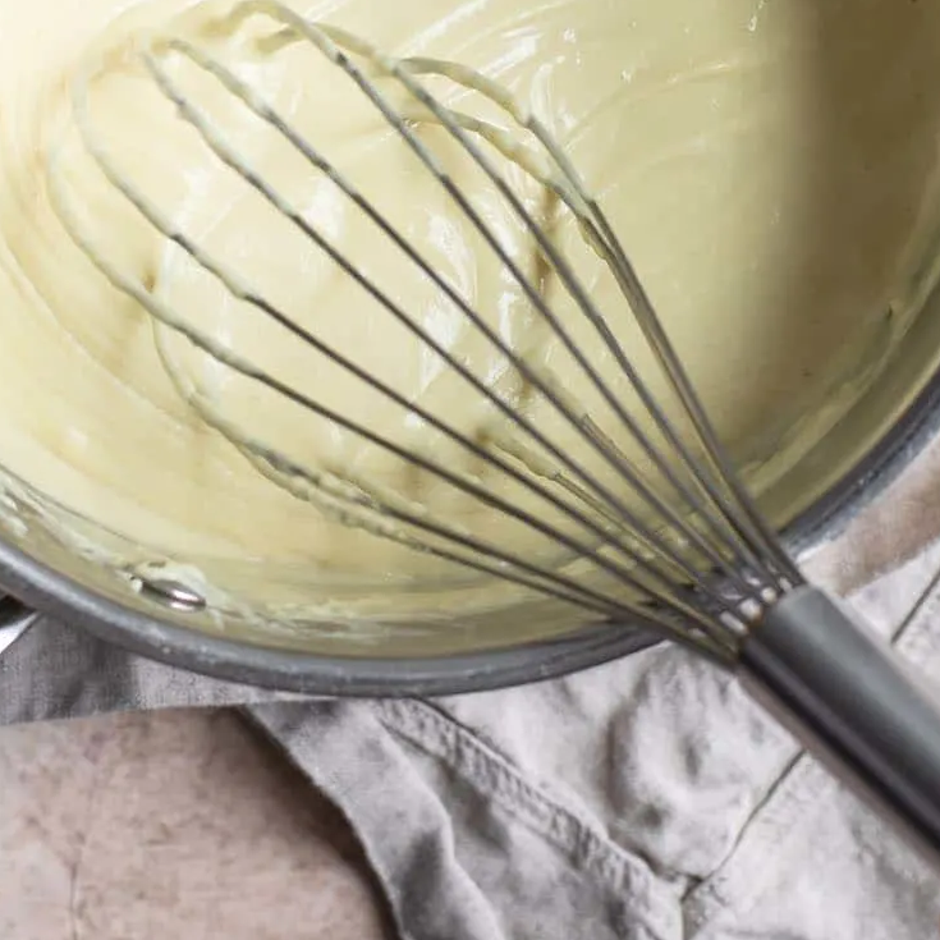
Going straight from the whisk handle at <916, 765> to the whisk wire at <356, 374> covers 11.6 centimetres.
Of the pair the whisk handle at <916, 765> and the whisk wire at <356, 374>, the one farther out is the whisk wire.
